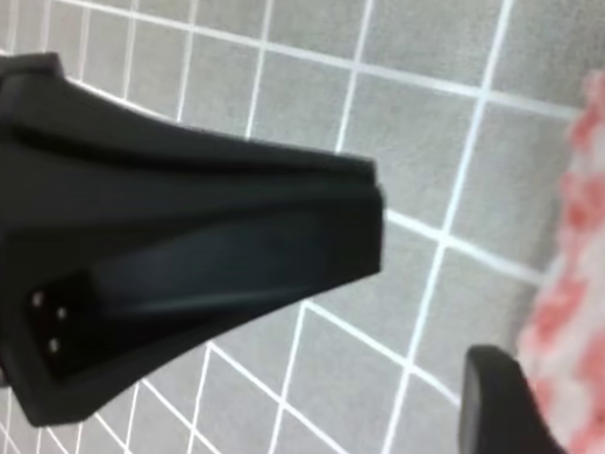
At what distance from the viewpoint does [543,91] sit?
170 millimetres

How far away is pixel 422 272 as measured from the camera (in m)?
0.199

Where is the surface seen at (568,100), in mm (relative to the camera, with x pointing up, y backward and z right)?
(29, -165, 62)

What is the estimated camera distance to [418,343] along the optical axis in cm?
20.2

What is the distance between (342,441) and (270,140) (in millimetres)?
105

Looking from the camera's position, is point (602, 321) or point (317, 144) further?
point (317, 144)

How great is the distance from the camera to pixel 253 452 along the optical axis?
26.4cm

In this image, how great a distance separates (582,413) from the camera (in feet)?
0.538

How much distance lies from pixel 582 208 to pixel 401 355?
70 mm

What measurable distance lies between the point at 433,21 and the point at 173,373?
0.186m

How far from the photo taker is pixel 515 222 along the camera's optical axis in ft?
0.579

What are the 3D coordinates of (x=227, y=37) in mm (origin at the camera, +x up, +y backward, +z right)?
(70, -267, -28)

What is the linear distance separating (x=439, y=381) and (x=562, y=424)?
3.7 centimetres

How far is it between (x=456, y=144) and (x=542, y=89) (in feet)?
0.090

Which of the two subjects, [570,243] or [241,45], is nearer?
[570,243]

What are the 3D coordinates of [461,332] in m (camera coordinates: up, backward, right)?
(-0.028, -0.190, 0.043)

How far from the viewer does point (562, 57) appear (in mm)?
166

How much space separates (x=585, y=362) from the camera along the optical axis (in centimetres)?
16.3

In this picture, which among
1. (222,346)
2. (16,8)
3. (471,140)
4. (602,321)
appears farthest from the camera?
(16,8)

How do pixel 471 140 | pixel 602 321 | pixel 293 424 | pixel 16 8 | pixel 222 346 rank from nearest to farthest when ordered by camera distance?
1. pixel 602 321
2. pixel 471 140
3. pixel 293 424
4. pixel 222 346
5. pixel 16 8

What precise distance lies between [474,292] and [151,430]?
0.631 ft

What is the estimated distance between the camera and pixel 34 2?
40.6 centimetres

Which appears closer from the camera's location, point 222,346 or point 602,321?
point 602,321
